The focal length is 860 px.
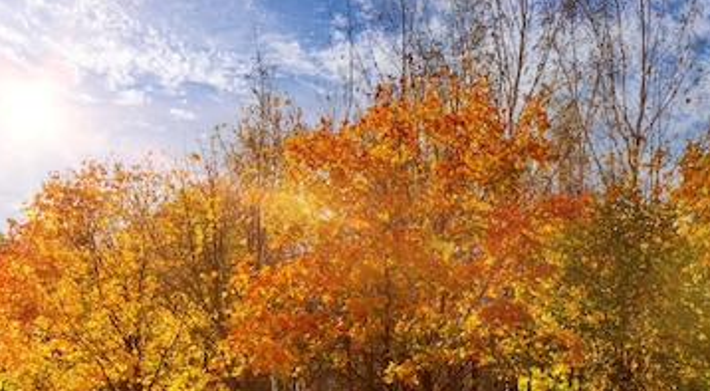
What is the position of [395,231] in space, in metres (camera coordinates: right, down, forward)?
(1.15, 1.02, 24.40)

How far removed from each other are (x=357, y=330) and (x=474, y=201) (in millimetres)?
5045

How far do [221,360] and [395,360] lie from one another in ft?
20.5

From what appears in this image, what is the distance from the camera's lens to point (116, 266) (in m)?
29.3

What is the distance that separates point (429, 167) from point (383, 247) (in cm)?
348

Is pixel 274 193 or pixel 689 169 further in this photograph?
pixel 689 169

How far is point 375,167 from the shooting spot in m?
24.6

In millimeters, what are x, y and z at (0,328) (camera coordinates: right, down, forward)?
(-14395, 5404, 34692)

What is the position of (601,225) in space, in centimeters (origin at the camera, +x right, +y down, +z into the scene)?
(683, 83, 2386)

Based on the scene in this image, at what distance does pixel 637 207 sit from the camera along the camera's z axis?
24.0 meters

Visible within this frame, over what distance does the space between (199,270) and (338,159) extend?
842cm

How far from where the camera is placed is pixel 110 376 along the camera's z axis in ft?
97.7

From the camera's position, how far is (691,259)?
24.6 metres

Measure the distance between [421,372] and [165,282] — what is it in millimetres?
9908

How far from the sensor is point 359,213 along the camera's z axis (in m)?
24.5

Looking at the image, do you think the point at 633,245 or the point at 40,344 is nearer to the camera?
the point at 633,245

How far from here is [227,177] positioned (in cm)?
3250

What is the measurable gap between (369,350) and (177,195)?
863 centimetres

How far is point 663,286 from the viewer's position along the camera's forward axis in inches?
935

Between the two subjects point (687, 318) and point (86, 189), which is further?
point (86, 189)

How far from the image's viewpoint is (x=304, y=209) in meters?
25.3
